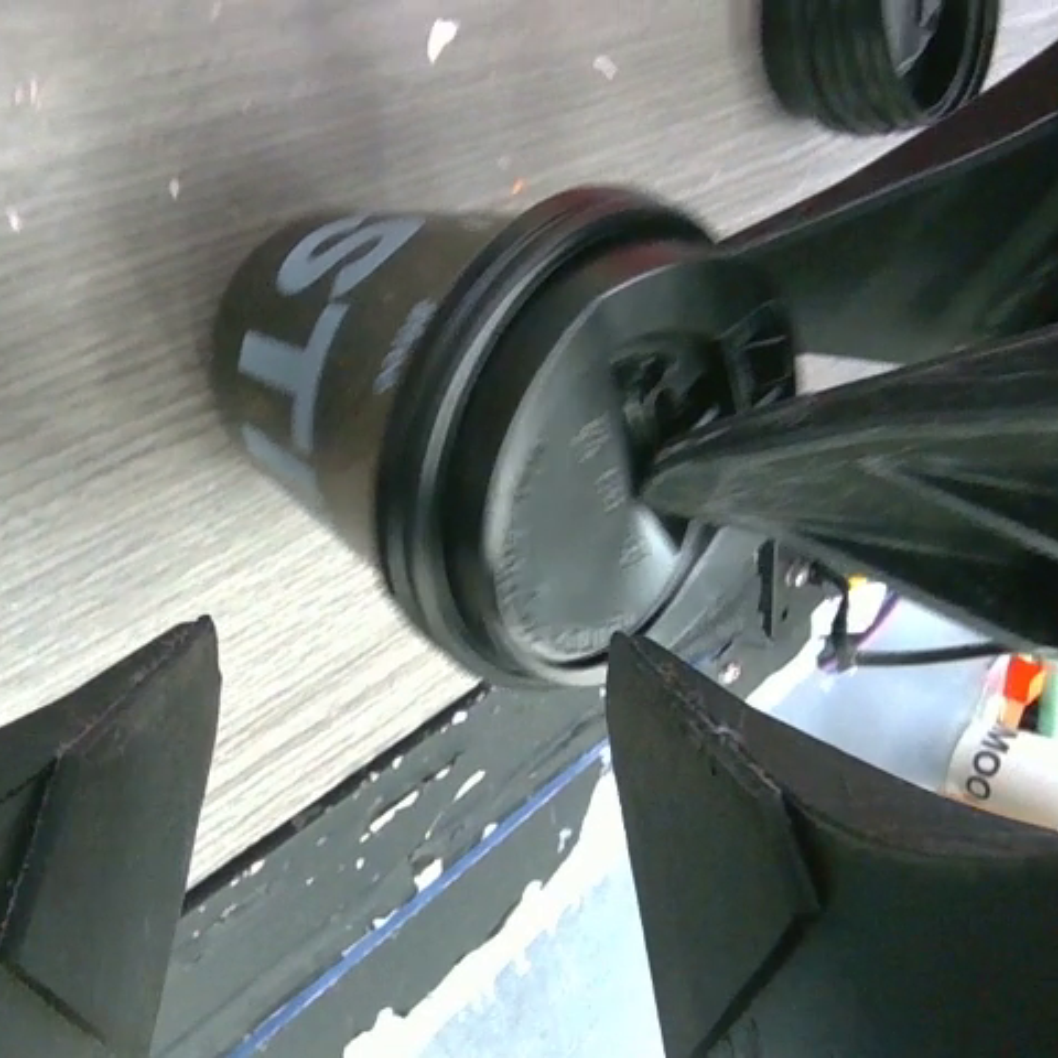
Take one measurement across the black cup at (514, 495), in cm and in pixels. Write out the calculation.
Physical span: about 7.7 cm
Edge pixels: (485, 218), (535, 682)
Span in pixels = sqrt((535 - 485)^2 + (682 - 218)^2) = 467 px
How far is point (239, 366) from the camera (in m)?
0.20
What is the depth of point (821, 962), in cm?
7.1
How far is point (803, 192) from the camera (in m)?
0.37
